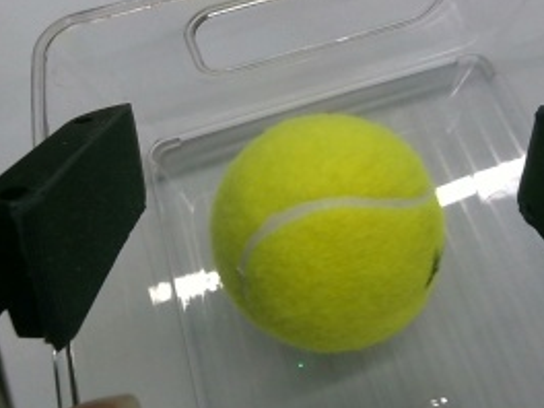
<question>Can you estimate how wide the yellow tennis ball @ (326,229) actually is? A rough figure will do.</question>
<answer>2 inches or so.</answer>
